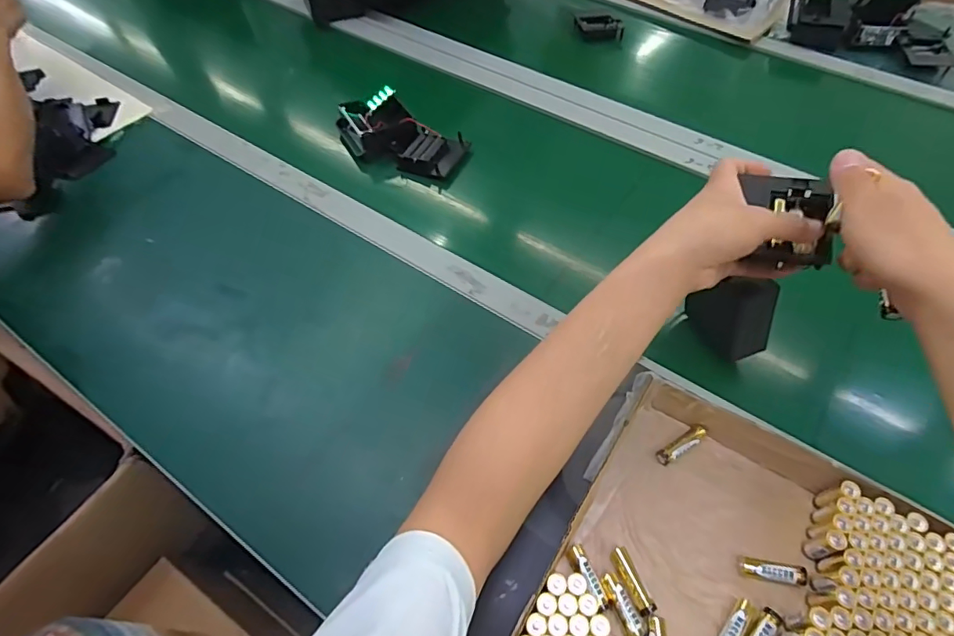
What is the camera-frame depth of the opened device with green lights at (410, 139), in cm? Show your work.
Opposite edges: (339, 105), (451, 181)
Physical span parallel to the image plane ≈ 18.6 cm
Apparent span = √((451 - 339)² + (181 - 105)²) = 135 px
Focal length ≈ 500 px
Depth = focal length · physical span / apparent span = 500 · 18.6 / 135 = 68.9 cm
